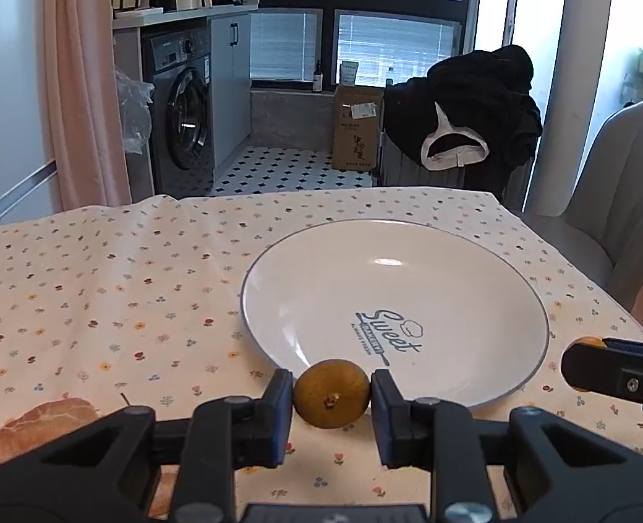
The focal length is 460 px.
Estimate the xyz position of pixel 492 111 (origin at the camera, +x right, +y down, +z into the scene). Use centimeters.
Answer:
(43.3, -38.4, 107.5)

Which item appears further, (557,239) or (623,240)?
(557,239)

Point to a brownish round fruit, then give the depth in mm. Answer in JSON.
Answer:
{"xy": [331, 393], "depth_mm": 135}

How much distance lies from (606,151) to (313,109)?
1904 mm

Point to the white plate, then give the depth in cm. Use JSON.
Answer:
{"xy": [494, 285], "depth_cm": 33.6}

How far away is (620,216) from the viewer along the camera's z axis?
0.977 metres

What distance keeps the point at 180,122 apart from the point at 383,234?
61.46 inches

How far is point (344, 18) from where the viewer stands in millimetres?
2472

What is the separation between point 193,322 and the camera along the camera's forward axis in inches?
12.82

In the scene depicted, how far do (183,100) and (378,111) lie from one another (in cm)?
108.1

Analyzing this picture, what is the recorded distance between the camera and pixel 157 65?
146.7 centimetres

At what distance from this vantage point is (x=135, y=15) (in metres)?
1.277

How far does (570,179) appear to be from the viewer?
1160mm

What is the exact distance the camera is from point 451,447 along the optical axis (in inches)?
3.10

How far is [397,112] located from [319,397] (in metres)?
1.128

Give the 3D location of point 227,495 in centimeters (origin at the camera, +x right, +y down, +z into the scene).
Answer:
(-1.5, 3.7, 6.5)

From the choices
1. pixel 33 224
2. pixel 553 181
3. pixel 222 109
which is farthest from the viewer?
pixel 222 109

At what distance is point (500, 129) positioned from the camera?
42.81 inches

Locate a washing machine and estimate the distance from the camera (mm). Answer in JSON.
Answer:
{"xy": [182, 118], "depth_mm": 1727}

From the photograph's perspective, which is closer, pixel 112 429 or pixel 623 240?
pixel 112 429
